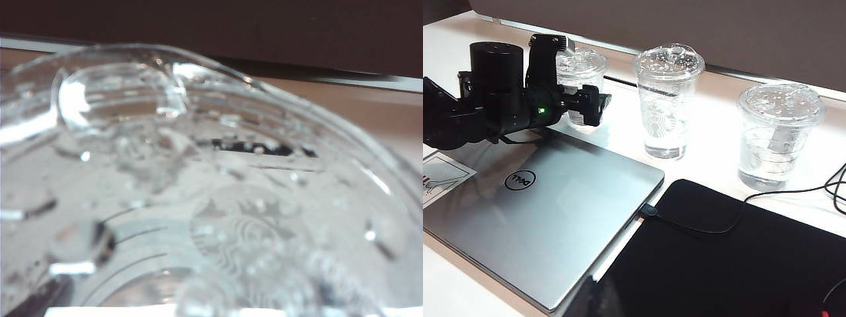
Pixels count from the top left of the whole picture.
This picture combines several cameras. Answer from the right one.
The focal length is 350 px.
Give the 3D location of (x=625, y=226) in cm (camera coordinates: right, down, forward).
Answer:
(-1.1, 8.0, 41.1)

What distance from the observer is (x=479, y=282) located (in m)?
0.368

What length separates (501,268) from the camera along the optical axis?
36.2 centimetres

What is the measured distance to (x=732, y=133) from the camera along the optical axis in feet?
1.896

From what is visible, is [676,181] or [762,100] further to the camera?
[676,181]

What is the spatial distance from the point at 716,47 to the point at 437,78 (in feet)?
1.994

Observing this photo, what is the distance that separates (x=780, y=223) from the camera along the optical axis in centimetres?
41.7

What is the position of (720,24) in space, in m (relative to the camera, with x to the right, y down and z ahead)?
(0.168, -0.262, 0.681)

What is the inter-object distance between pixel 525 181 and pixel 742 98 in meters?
0.296

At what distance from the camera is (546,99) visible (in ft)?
1.599

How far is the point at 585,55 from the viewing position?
57.1 centimetres

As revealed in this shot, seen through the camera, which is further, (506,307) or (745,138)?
(745,138)

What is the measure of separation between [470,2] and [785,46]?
3.060ft

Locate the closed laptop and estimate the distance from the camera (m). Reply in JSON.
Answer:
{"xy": [530, 218], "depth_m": 0.414}

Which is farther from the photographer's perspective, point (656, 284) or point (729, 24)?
point (729, 24)

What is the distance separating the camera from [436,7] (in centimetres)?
192.2

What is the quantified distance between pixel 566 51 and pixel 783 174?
1.097ft

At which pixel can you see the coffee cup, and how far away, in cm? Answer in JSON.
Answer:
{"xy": [580, 76], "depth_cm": 53.0}

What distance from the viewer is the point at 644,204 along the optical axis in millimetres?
436
